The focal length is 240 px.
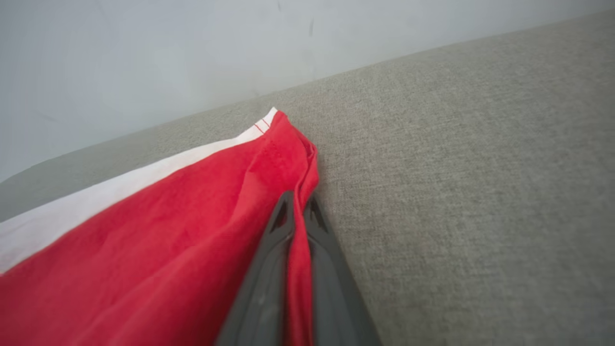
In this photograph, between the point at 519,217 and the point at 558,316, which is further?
the point at 519,217

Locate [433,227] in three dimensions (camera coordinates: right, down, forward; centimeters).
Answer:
(5.1, 2.2, 9.5)

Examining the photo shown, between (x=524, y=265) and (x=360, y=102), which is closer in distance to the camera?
(x=524, y=265)

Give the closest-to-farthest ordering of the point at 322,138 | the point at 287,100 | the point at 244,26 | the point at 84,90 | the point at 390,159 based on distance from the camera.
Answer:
the point at 390,159 < the point at 322,138 < the point at 287,100 < the point at 244,26 < the point at 84,90

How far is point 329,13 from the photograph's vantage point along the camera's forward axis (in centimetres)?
27.5

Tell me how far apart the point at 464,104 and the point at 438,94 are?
1.9 centimetres

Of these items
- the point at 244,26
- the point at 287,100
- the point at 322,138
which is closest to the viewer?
the point at 322,138

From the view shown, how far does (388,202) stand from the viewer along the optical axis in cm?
10.8

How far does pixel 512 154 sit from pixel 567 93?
0.222 ft

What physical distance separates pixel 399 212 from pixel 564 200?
0.207 feet

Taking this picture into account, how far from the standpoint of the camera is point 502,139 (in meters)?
0.117

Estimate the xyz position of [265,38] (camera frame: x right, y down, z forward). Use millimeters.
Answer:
(-53, -171, 298)

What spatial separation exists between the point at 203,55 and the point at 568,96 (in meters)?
0.364

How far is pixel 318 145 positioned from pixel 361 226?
0.067 metres

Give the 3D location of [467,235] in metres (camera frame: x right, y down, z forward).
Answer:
(0.062, 0.024, 0.090)

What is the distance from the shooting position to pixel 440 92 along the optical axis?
16.0 cm

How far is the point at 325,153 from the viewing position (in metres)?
0.145

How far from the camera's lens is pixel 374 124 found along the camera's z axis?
6.00 inches

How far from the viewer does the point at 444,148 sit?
122 millimetres

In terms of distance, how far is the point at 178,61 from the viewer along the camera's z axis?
1.062ft

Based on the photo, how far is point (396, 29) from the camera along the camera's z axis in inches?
11.19

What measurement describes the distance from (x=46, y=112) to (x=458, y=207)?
0.613 m

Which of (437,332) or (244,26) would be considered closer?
(437,332)
